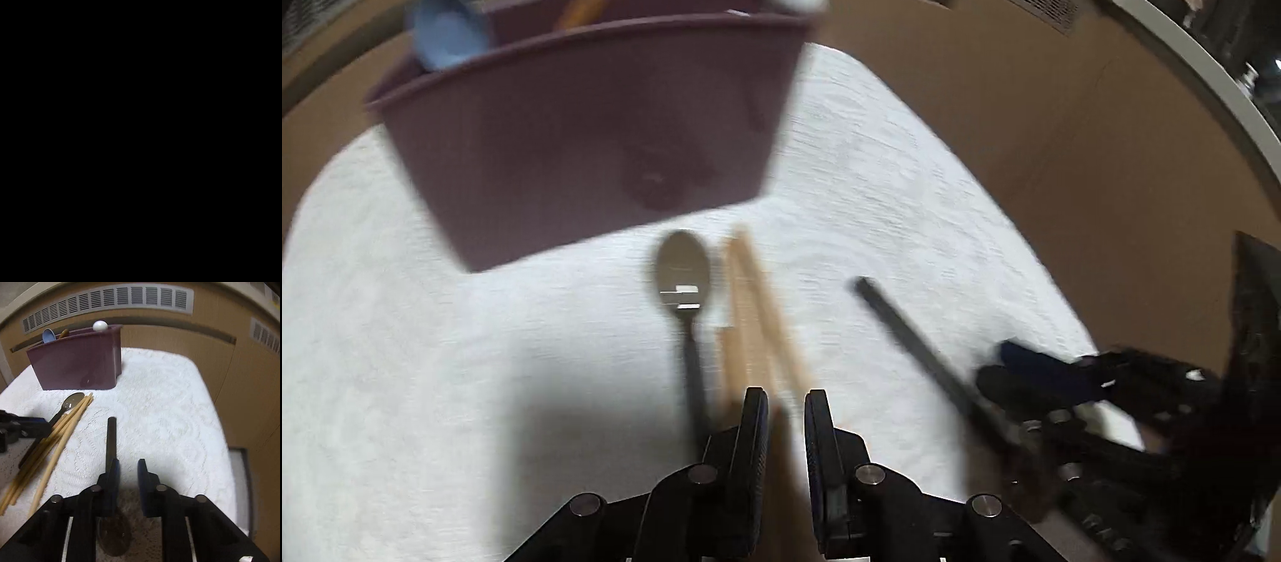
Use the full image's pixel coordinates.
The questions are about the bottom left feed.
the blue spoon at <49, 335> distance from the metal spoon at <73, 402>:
0.183 m.
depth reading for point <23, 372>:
0.324 m.
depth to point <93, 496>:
0.067 m.
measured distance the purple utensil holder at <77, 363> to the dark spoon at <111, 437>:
0.135 m.
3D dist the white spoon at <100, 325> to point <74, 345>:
0.052 m.
